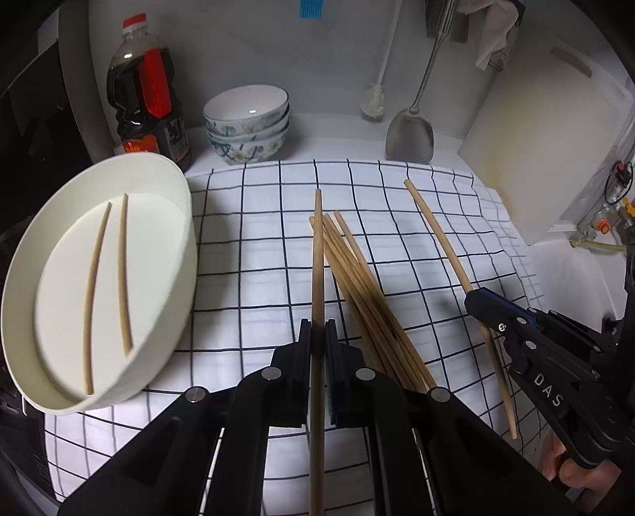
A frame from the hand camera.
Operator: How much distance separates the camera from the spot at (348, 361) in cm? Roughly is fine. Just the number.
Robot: 9
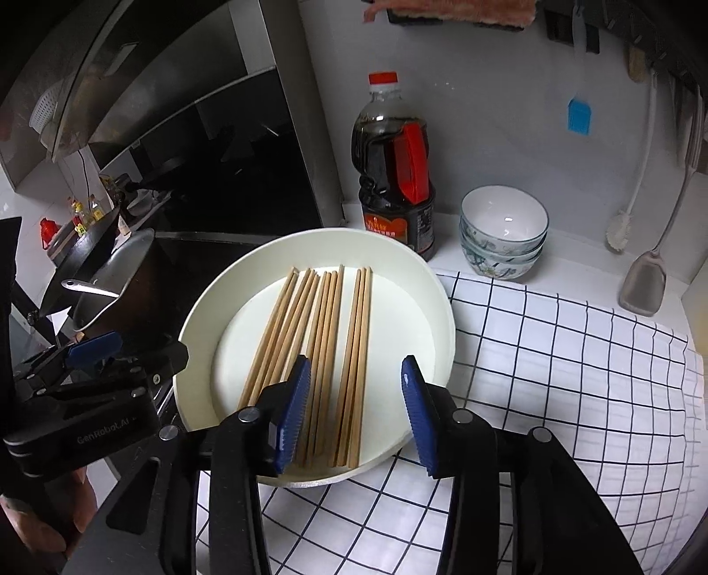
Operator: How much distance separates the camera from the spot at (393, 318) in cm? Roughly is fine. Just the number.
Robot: 30
